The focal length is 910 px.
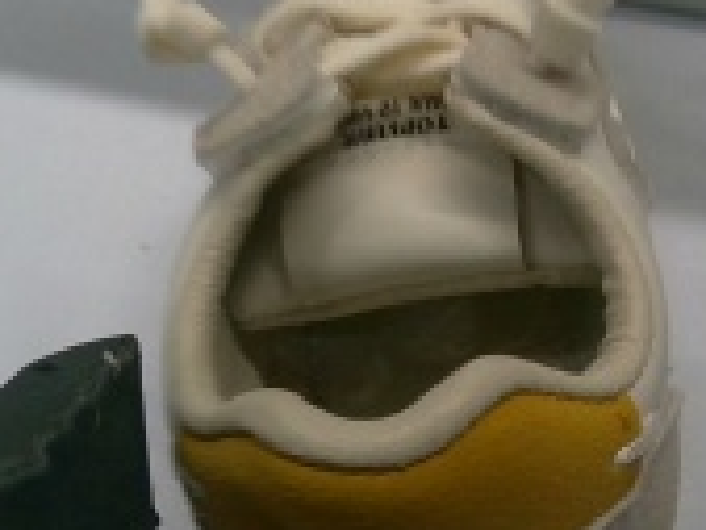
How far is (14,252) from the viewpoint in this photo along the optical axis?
19.6 cm

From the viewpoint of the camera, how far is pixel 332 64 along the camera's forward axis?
11.9 cm

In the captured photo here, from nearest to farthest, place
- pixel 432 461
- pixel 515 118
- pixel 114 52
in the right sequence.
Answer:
pixel 432 461
pixel 515 118
pixel 114 52

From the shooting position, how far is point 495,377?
0.281 ft

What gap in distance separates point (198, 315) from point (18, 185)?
133 millimetres

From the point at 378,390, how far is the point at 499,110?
1.63 inches

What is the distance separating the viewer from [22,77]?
0.233 meters

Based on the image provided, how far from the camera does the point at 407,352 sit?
12.5cm

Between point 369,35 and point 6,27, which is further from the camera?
point 6,27

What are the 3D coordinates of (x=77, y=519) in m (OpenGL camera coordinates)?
(-0.023, -0.022, -0.078)

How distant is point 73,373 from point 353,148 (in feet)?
0.163

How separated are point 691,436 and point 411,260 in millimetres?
66

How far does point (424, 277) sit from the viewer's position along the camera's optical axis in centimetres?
11.7

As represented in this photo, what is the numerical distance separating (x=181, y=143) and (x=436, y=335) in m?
0.107

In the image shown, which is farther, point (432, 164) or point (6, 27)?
point (6, 27)

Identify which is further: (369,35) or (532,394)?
(369,35)

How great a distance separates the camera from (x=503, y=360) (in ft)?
0.287

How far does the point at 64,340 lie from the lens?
17.9 centimetres

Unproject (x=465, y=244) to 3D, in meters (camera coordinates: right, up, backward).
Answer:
(0.014, 0.003, -0.115)

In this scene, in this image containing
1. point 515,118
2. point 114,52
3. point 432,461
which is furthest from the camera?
point 114,52

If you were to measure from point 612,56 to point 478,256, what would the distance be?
0.378ft

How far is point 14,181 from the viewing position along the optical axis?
0.209 metres

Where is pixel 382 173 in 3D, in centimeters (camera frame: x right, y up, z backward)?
(0.4, 1.2, -11.9)
